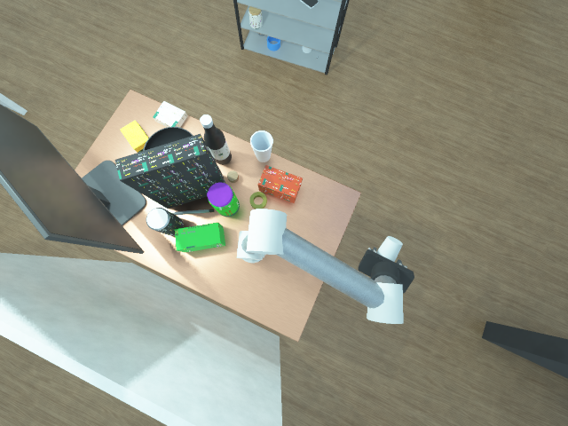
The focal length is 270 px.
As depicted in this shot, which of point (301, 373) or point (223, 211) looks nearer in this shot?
point (223, 211)

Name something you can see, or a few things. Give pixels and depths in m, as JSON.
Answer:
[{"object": "can", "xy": [163, 221], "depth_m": 0.764}, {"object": "bottle", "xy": [216, 141], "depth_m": 0.787}, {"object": "box", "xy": [280, 184], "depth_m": 0.852}, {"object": "sponge", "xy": [135, 136], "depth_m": 0.916}]

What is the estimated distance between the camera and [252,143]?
0.86 meters

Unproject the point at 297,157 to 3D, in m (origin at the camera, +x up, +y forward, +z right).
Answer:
(0.350, 1.723, 0.087)

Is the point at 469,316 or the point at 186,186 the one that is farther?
the point at 469,316

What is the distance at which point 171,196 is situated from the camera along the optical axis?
0.81 metres

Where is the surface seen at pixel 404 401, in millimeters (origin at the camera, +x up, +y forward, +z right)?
(-993, 1436, 633)

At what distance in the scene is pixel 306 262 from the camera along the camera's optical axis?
1.629ft

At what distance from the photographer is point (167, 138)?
92.4cm

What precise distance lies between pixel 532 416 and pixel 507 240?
932mm

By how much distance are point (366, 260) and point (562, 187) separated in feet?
6.15

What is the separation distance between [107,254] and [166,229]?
1.05m

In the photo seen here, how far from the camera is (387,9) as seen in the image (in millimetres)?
1995

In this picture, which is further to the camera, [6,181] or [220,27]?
[220,27]

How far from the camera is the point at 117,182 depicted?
902 millimetres

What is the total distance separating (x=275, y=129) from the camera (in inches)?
69.40

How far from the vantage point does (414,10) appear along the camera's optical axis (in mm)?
1999

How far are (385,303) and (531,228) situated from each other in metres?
1.73
